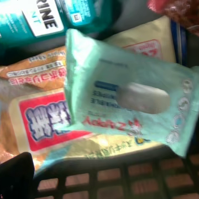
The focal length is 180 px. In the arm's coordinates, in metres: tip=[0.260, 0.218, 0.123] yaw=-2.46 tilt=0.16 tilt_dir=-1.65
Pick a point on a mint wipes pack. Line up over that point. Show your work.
Mint wipes pack: at (130, 99)
Going straight down, the gripper lands at: (109, 118)
Offset right in the image ≈ 0.017 m
Offset up in the image ≈ 0.015 m
Image right, in the arm's axes = (cos(yaw), sin(yaw)) = (cos(-2.46), sin(-2.46)) = (-0.777, -0.630)
Image up, in the arm's axes = (-sin(yaw), cos(yaw)) = (0.630, -0.777)
Move = offset right * image right + offset up * image up = 0.017 * (-0.777, -0.630) + 0.015 * (0.630, -0.777) = (-0.004, -0.022) m
Target = tip + move = (0.260, 0.218) + (-0.004, -0.022) = (0.256, 0.196) m
Length of the move = sqrt((-0.004)^2 + (-0.022)^2) = 0.022 m
Lined up before the move (within 0.02 m)? 0.022 >= 0.02, so no
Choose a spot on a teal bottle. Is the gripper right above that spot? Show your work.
Teal bottle: at (22, 22)
Going straight down, the gripper lands at: (109, 118)
Offset right in the image ≈ -0.063 m
Offset up in the image ≈ 0.073 m
Image right, in the arm's axes = (cos(yaw), sin(yaw)) = (cos(-2.46), sin(-2.46)) = (-0.777, -0.630)
Image up, in the arm's axes = (-sin(yaw), cos(yaw)) = (0.630, -0.777)
Move = offset right * image right + offset up * image up = -0.063 * (-0.777, -0.630) + 0.073 * (0.630, -0.777) = (0.095, -0.017) m
Target = tip + move = (0.260, 0.218) + (0.095, -0.017) = (0.355, 0.201) m
Length of the move = sqrt(0.095^2 + (-0.017)^2) = 0.097 m
Lined up (within 0.02 m)? 0.097 >= 0.02, so no
